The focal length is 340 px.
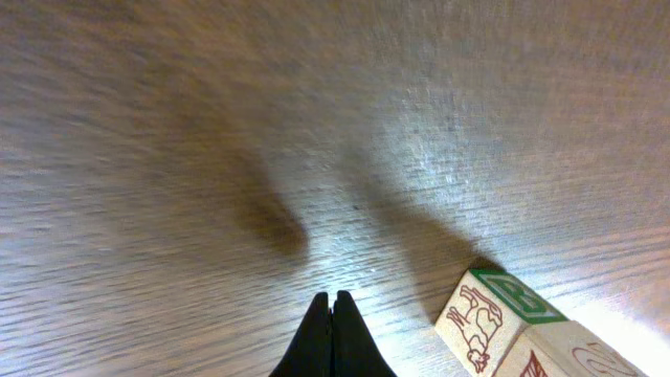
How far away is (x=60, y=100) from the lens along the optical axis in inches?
2.47

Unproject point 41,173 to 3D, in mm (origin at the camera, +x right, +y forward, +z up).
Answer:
(-58, 67, 3)

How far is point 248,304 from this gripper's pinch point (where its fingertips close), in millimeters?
26

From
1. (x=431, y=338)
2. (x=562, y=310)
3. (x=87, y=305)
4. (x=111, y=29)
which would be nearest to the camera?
(x=111, y=29)

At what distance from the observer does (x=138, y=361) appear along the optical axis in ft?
0.310

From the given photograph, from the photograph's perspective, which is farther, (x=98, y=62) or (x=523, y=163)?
(x=523, y=163)

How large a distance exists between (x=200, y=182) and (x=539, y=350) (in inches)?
4.36

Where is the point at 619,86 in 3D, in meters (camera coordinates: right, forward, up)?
(0.105, 0.124, 0.038)

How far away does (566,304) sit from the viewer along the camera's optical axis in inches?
7.40

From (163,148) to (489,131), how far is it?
0.094 meters

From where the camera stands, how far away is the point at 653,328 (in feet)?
0.893

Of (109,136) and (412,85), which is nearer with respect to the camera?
(109,136)

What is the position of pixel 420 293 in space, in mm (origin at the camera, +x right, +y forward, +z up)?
(33, 131, -40)

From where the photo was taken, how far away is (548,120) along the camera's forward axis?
11.7cm

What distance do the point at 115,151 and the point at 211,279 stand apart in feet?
0.135

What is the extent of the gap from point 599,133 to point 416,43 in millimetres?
96

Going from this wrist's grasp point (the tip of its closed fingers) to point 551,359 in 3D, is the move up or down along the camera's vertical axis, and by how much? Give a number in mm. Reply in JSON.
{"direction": "down", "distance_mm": 17}

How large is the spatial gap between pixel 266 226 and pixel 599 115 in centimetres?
12.9

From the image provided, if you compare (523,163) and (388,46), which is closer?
(388,46)

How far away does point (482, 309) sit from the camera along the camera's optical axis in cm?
12.4

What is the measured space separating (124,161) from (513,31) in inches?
4.16

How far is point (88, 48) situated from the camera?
0.061 meters

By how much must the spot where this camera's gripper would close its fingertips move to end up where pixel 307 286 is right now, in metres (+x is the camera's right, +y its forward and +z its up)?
(-0.008, 0.011, 0.003)

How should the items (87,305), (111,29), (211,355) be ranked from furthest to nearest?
(211,355) → (87,305) → (111,29)

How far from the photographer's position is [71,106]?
64 mm

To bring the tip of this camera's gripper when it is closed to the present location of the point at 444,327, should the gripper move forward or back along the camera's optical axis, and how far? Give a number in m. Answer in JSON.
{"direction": "forward", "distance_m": 0.043}

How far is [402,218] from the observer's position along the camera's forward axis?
0.110 meters
